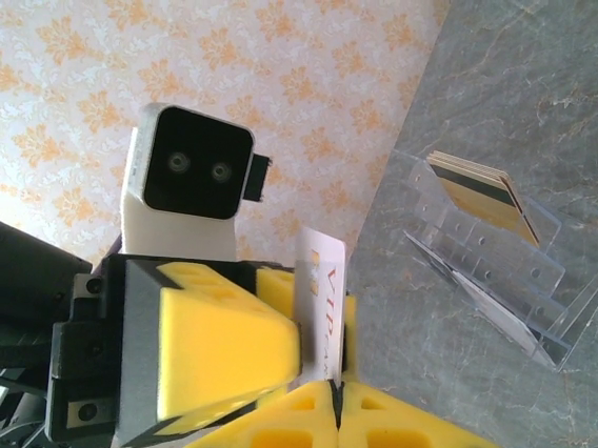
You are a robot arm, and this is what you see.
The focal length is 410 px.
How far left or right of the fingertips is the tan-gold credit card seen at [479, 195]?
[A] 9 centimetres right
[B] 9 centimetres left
[A] 9 centimetres right
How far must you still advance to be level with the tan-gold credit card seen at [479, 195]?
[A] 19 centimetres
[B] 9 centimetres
[A] 19 centimetres
